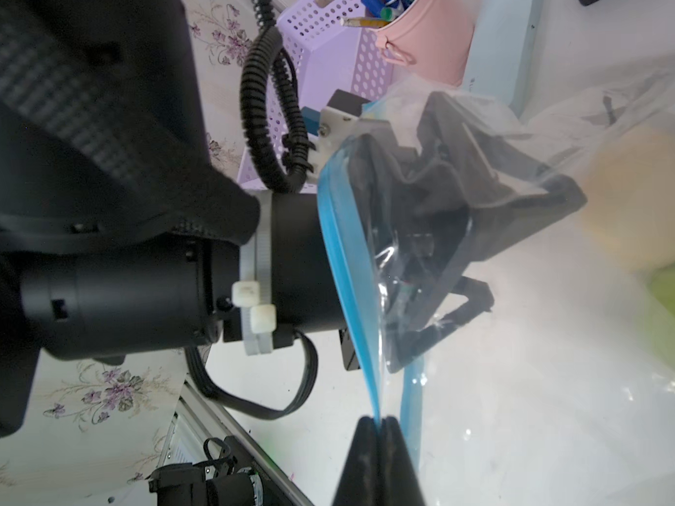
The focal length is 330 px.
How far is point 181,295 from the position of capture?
0.133m

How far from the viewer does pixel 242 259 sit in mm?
133

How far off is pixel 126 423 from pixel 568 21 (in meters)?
0.872

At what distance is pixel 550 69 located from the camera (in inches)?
12.04

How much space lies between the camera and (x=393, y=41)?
34.8 cm

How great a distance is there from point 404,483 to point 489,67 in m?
0.378

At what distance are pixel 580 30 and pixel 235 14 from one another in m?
0.645

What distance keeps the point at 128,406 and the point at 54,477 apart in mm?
127

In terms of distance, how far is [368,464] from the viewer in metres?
0.075

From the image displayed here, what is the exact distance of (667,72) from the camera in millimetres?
236

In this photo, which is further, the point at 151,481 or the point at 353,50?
the point at 353,50

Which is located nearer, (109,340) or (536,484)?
(109,340)

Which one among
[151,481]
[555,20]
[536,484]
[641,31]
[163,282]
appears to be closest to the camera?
[163,282]

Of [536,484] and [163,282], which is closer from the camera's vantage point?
[163,282]

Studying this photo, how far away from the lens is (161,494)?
37.6cm

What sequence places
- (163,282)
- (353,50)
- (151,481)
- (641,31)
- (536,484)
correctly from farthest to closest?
(353,50) > (151,481) > (641,31) > (536,484) > (163,282)

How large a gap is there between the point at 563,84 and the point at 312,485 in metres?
0.487

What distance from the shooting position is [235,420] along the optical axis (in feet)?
1.784

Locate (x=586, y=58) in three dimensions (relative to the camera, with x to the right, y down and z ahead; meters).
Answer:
(0.235, -0.171, 0.283)

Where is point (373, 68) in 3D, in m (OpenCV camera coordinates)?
(0.052, -0.238, 0.448)

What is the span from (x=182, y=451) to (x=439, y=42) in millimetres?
739

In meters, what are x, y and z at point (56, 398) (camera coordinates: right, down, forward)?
(-0.449, 0.219, 0.588)

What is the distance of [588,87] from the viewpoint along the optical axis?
0.276m
